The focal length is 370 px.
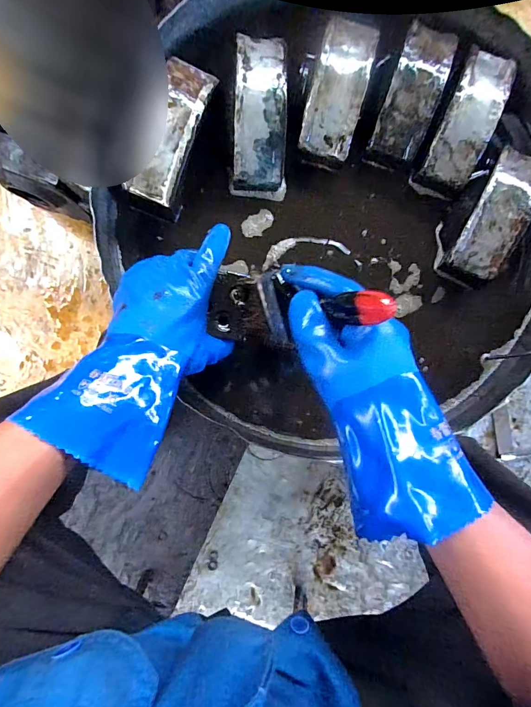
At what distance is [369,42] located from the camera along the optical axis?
430 millimetres

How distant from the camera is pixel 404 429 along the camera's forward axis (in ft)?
0.87

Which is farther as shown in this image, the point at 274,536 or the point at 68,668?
the point at 274,536

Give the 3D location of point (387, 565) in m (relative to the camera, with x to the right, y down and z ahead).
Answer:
(0.271, 0.473, 0.799)

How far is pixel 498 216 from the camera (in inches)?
16.64

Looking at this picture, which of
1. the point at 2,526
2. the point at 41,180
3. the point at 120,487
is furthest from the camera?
the point at 120,487

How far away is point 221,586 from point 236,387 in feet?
1.85

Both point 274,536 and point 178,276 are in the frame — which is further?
point 274,536

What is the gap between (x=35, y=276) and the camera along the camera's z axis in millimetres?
829

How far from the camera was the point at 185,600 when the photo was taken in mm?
780

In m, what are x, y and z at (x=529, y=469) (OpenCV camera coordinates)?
(0.613, 0.271, 0.837)

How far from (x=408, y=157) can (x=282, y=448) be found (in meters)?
0.39

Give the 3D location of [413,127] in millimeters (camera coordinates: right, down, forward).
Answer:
(173, -264, 434)

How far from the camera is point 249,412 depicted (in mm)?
473

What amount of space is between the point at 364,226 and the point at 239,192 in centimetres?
16.8

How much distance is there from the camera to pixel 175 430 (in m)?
0.79

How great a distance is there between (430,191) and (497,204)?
0.08m

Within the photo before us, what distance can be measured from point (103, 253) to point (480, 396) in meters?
0.48

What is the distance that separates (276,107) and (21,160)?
501 millimetres

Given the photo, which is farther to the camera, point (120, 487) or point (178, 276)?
point (120, 487)

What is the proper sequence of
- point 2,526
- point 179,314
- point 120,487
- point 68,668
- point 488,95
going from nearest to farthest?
point 68,668, point 2,526, point 179,314, point 488,95, point 120,487

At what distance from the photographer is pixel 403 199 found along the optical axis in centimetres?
47.8

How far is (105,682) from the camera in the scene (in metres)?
0.21
